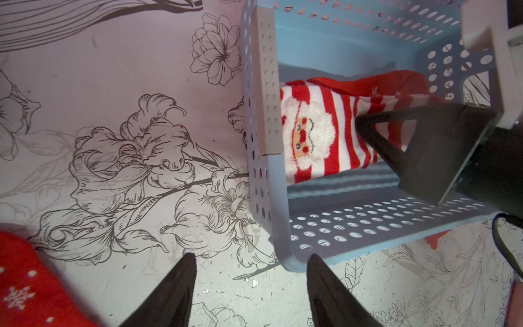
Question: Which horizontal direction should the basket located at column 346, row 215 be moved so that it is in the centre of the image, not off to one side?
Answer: Left

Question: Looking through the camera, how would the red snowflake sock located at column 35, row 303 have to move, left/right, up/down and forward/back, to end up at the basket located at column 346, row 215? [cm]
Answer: Right by 24.0 centimetres / up by 4.2 centimetres / forward by 5.3 centimetres

